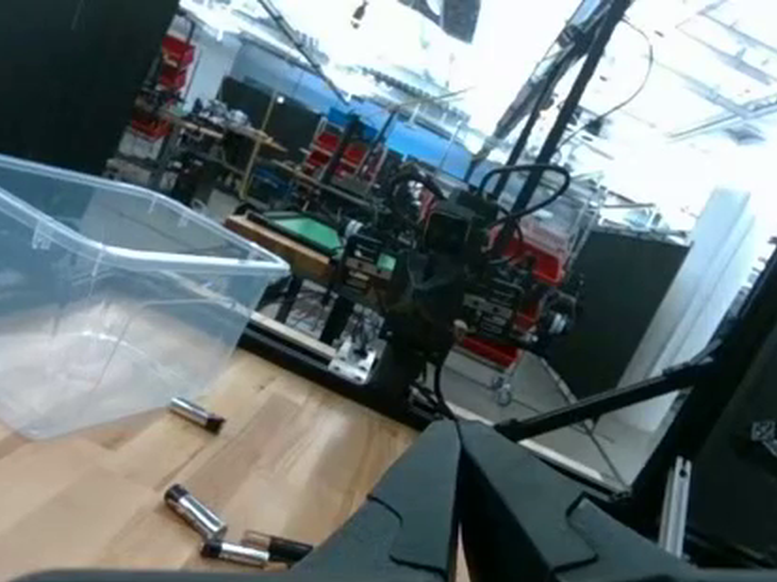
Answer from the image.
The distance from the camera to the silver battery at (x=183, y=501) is 16.3 in.
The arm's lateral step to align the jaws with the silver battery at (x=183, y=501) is 6.5 in left.
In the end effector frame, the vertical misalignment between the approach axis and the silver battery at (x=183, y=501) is 7.4 in down.
